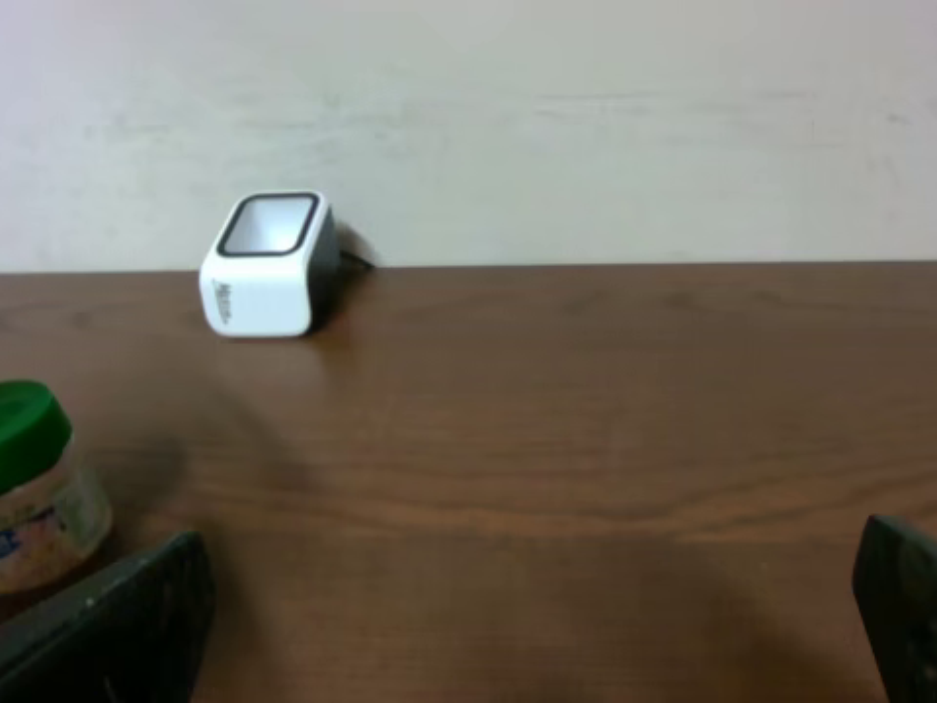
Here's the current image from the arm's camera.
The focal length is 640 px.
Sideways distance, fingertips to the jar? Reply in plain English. Relative to the jaws, the side-to-side position of the jar is 9.1 in to the left.
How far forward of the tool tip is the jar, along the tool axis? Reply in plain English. The fingertips would come level with the jar after a forward move of 5.9 in.
